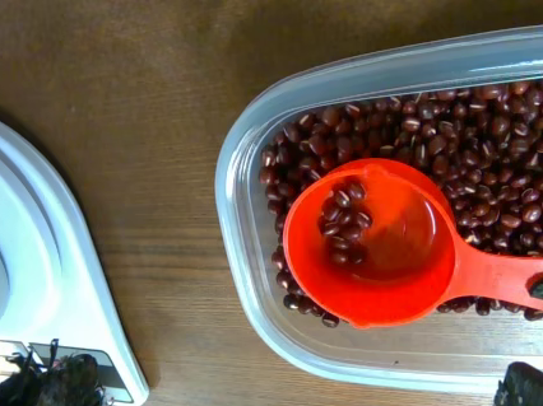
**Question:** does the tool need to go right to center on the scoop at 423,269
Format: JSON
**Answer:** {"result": true}

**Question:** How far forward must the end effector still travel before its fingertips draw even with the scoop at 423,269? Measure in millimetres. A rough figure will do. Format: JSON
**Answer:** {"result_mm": 58}

